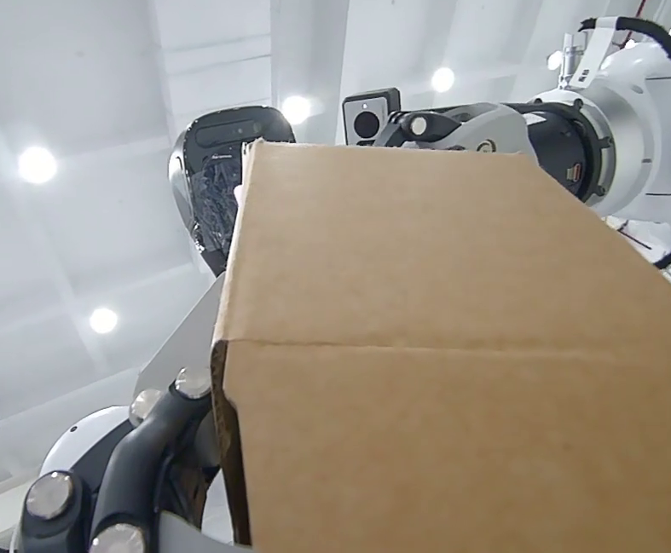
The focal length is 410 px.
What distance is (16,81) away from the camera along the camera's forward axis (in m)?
2.98

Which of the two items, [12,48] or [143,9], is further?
[143,9]

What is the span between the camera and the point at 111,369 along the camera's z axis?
175.43 inches

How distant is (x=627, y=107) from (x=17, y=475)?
6171mm

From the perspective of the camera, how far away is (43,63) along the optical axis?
9.956ft

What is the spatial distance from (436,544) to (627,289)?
0.06 m

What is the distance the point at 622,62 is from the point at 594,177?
0.211 ft

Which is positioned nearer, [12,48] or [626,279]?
[626,279]

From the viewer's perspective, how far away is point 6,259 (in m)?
3.44

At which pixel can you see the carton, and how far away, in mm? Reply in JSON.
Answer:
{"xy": [477, 442], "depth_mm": 55}

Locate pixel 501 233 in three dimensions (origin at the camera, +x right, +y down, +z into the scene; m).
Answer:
(0.033, -0.009, 0.088)

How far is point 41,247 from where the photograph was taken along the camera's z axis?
3.55 m

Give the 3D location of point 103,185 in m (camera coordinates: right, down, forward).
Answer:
(-2.246, -0.870, 3.657)

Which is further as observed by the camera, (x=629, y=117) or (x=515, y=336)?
(x=629, y=117)

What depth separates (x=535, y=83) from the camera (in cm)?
511.1

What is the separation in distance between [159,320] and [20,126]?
2.36 meters

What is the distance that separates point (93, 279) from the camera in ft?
12.98

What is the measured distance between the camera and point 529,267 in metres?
0.08
